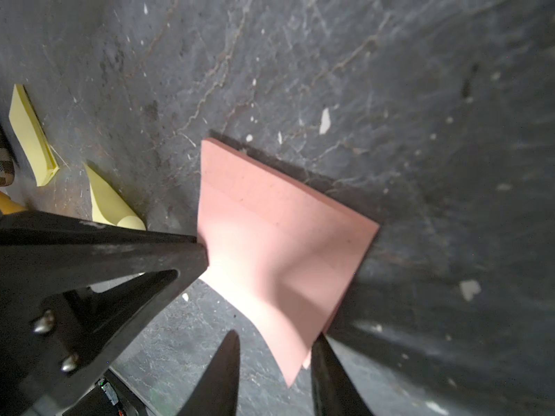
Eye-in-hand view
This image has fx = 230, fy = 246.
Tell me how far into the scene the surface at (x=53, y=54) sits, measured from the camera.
approx. 0.17 metres
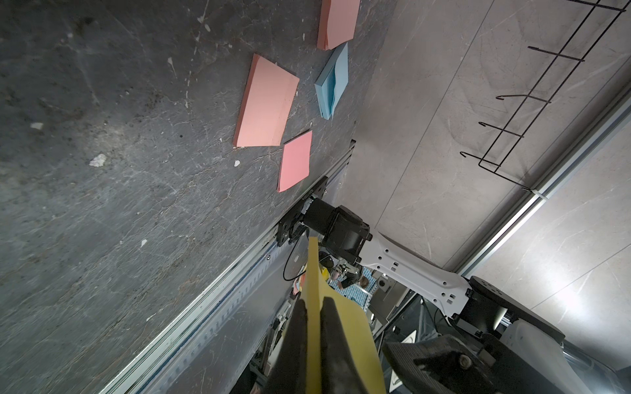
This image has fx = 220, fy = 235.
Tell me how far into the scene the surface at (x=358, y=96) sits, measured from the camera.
approx. 0.52 metres
